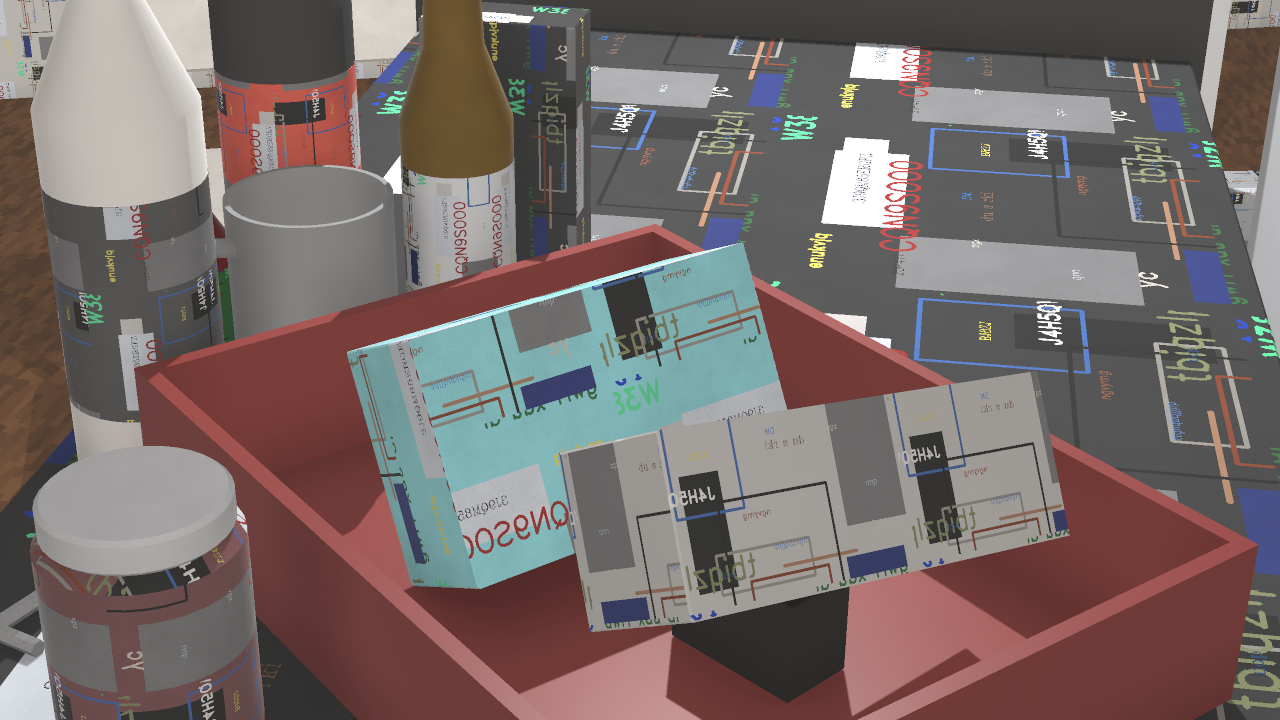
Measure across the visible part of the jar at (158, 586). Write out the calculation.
Actual span ≈ 7.7 cm
Edges: (37, 598), (251, 578)
Span in pixels = √((251 - 37)² + (598 - 578)²) = 215 px
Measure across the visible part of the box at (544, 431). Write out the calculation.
Actual span ≈ 18.8 cm
Edges: (382, 479), (775, 365)
Span in pixels = √((775 - 382)² + (479 - 365)²) = 409 px
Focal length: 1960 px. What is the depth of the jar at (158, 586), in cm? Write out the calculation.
Depth = focal length × actual span / span in pixels = 1960 × 7.7 / 215 = 70.2 cm
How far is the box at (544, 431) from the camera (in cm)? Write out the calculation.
Depth = focal length × actual span / span in pixels = 1960 × 18.8 / 409 = 90.1 cm
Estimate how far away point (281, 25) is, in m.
1.020
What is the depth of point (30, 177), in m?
3.694
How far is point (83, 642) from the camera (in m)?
0.714
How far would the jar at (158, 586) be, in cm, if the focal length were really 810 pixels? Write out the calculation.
Depth = focal length × actual span / span in pixels = 810 × 7.7 / 215 = 29.0 cm
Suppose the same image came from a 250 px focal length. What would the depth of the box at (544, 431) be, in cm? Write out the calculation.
Depth = focal length × actual span / span in pixels = 250 × 18.8 / 409 = 11.5 cm
